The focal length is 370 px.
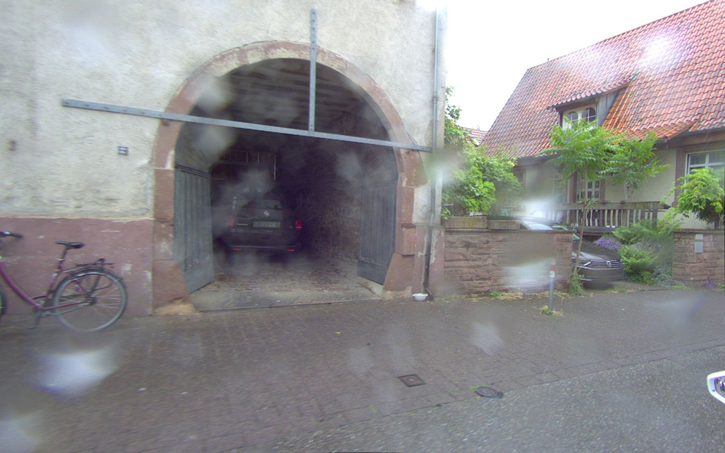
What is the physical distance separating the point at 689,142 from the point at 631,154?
7017mm

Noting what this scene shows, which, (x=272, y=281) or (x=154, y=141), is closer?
(x=154, y=141)

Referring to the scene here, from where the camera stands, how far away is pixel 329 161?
32.9 feet

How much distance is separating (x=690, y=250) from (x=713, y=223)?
3.50 meters

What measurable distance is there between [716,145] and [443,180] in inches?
385

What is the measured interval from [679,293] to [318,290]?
303 inches

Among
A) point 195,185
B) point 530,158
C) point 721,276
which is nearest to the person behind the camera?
point 195,185

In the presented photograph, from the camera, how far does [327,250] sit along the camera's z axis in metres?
10.2

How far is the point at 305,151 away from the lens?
11722 mm

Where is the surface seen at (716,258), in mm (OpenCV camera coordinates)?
(8702, 683, 9200)

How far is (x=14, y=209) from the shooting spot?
432cm

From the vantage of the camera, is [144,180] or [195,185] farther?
[195,185]

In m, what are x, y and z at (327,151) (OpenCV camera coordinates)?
(-1.04, -2.03, 10.13)

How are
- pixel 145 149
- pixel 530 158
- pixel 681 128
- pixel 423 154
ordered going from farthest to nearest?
pixel 530 158 → pixel 681 128 → pixel 423 154 → pixel 145 149

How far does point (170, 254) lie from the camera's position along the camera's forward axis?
5333mm

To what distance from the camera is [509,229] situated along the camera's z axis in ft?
24.1

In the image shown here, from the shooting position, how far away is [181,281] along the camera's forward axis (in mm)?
5603

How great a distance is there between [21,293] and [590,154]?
989 cm

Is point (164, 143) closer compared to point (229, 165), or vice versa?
point (164, 143)

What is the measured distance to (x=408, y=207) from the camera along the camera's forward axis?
263 inches

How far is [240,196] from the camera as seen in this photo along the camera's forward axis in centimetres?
823

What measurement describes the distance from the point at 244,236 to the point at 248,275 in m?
0.84

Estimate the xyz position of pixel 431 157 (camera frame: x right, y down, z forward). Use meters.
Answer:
(1.19, -1.26, 6.76)
